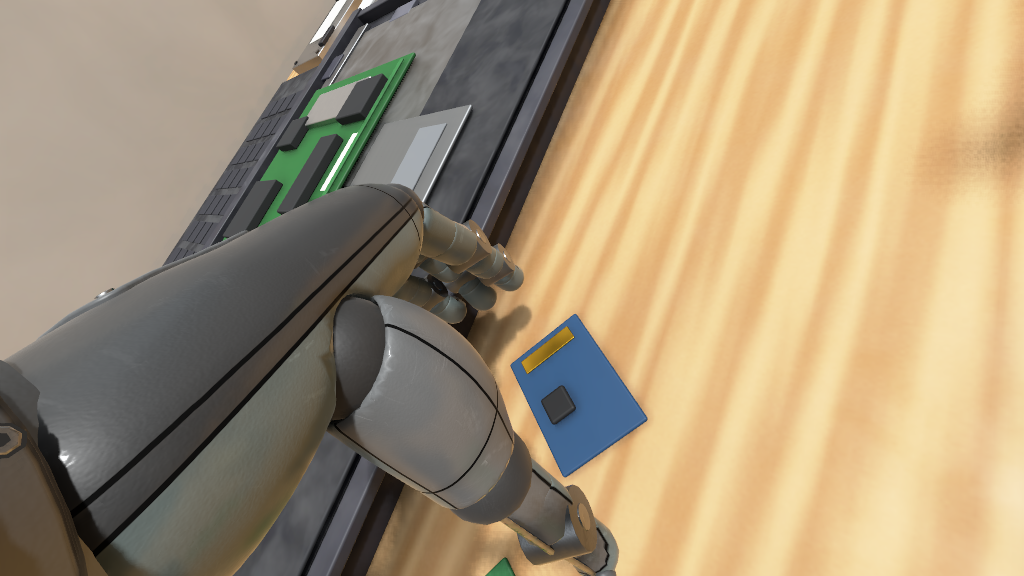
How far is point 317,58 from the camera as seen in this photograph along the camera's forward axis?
2.857ft

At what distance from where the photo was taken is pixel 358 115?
1.607ft

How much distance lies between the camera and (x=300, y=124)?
1.946 feet

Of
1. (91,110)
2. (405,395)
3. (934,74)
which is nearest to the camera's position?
(405,395)

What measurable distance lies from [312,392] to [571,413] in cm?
18.4

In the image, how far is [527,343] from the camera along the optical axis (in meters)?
0.276

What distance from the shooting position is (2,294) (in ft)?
2.549

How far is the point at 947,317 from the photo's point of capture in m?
0.167

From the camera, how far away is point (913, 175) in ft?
0.640

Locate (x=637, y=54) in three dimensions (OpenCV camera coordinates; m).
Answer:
(0.102, -0.189, 0.341)

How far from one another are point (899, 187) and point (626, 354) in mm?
149

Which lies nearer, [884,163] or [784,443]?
[784,443]

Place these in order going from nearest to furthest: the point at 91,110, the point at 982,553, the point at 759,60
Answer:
the point at 982,553 → the point at 759,60 → the point at 91,110

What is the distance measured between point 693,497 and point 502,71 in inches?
14.11

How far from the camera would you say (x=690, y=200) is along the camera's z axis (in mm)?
255

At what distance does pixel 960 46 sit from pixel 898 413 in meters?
0.188

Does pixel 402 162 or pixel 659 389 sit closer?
pixel 659 389

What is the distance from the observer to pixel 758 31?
282 millimetres

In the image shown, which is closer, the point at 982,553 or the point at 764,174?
the point at 982,553

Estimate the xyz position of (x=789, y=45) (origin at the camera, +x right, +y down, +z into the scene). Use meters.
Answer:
(0.174, -0.152, 0.264)

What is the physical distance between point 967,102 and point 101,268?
1.260 m

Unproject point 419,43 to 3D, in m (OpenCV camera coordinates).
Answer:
(-0.116, -0.307, 0.528)

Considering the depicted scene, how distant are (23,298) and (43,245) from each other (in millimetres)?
105
